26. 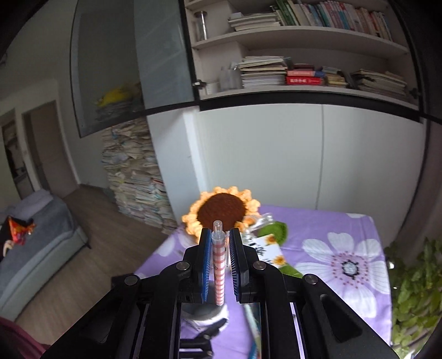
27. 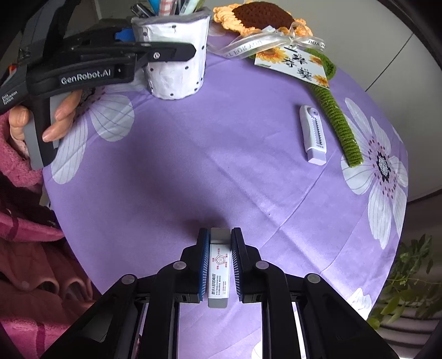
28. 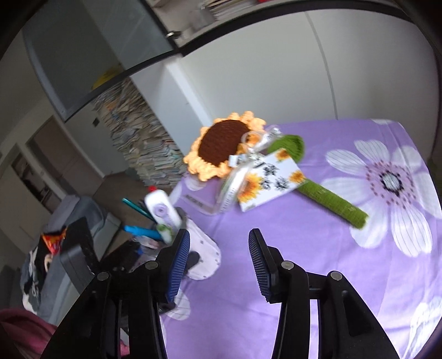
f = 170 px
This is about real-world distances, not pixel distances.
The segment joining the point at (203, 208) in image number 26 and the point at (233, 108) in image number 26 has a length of 415 millimeters.
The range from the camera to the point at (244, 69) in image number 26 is 560 millimeters.
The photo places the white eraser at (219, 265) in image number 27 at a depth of 111 millimeters.
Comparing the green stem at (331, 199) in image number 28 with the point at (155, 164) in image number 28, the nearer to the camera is the green stem at (331, 199) in image number 28.
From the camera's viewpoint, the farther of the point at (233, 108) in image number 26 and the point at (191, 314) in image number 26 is the point at (233, 108) in image number 26.
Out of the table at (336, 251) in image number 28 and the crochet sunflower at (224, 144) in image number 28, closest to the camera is the table.
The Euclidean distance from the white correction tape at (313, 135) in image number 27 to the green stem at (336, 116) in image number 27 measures 63 millimeters.
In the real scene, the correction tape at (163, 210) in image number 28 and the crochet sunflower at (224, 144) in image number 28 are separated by 216 millimeters, point to point.
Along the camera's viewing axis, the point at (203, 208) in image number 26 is 447 millimeters out.
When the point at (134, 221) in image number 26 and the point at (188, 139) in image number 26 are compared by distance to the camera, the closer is the point at (188, 139) in image number 26.
